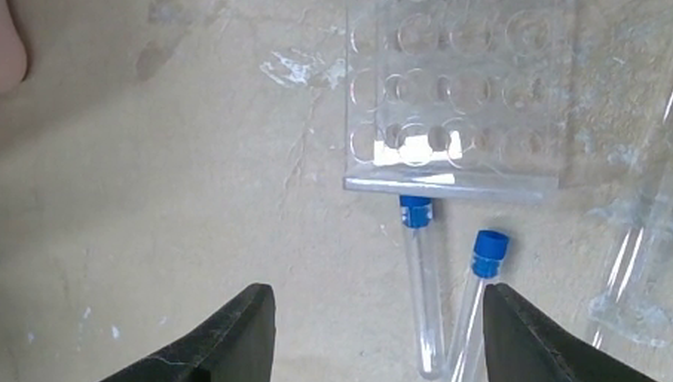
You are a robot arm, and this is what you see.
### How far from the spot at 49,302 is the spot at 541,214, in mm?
289 mm

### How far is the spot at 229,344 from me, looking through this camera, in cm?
11 cm

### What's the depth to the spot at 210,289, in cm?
33 cm

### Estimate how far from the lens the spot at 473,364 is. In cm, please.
27 cm

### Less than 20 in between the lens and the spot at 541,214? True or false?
true

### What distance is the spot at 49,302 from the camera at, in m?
0.39 m

